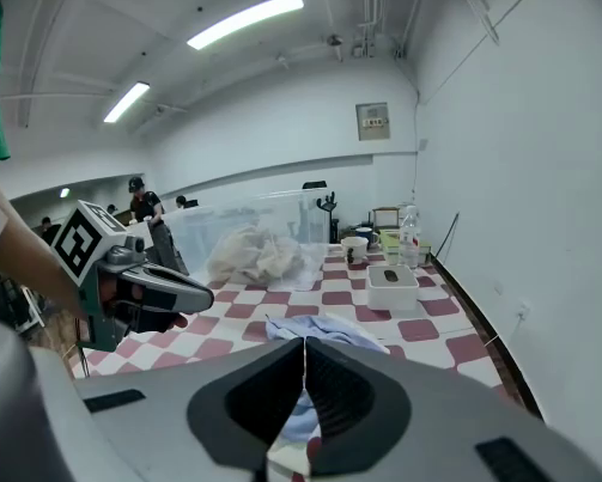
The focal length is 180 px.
1. Any clothes in view? Answer in JSON.
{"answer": true}
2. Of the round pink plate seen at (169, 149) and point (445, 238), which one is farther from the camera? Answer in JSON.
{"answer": null}
3. Which is at a greater distance from the camera, point (156, 304) or point (192, 140)? Answer in JSON.
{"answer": "point (192, 140)"}
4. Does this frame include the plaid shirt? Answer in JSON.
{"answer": false}
5. From where this photo was taken, how far away is point (275, 134)? In m, please. Answer in JSON.
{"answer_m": 2.75}
